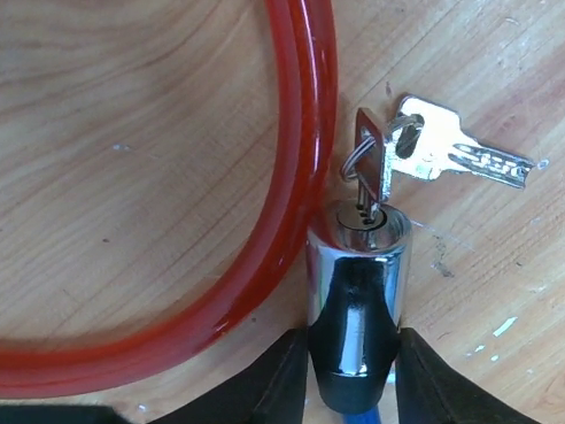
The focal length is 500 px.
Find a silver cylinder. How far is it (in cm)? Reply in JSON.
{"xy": [358, 248], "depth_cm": 11.6}
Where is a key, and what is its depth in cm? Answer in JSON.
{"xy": [435, 148], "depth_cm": 12.3}
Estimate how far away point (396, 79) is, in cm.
11.3
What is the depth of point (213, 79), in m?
0.109
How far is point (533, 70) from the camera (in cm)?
11.6
